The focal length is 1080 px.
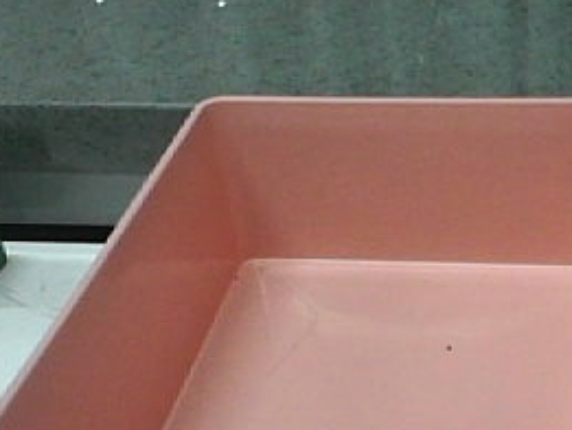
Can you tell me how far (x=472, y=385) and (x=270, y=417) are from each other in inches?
3.88

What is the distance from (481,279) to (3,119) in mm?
284

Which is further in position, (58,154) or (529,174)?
(58,154)

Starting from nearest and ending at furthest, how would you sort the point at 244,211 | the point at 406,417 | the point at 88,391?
the point at 88,391 → the point at 406,417 → the point at 244,211

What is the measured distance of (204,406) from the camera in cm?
52.6

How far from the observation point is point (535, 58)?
0.620 meters

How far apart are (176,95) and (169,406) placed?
0.188 meters

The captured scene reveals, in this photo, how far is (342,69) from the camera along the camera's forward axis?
632 millimetres

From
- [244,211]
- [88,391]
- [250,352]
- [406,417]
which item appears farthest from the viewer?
[244,211]

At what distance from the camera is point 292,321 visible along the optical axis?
577mm

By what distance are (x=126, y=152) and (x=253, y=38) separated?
115 mm

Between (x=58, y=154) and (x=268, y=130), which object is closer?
(x=268, y=130)

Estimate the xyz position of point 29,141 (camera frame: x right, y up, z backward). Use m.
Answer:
(-0.145, 0.041, -0.646)

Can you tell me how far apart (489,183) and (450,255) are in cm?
5.3

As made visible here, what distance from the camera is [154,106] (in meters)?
0.614

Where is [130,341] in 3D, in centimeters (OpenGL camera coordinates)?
(-6.8, -5.6, -48.6)

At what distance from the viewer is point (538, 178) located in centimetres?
56.3

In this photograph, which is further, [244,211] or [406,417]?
[244,211]

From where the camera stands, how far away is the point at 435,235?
597 mm

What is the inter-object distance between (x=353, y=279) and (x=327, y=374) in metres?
0.081

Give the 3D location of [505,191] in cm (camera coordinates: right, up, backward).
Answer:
(11.7, 1.3, -57.2)

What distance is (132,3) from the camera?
756mm

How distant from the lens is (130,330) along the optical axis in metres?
0.487
